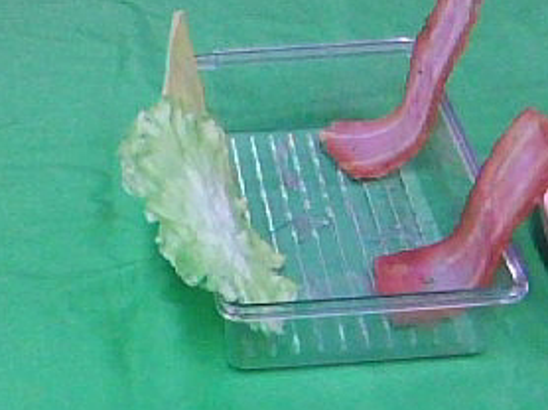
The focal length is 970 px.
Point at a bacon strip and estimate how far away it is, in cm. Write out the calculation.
Position in the image: (369, 148)
Endpoints: (347, 170), (480, 3)
Span in pixels = sqrt((480 - 347)^2 + (170 - 3)^2) = 213 px
Physical span ≈ 10.7 cm
Depth = focal length * physical span / span in pixels = 970 * 10.7 / 213 = 48.7 cm
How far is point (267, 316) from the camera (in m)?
0.411
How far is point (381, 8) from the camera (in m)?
0.646
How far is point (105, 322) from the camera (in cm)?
47.0
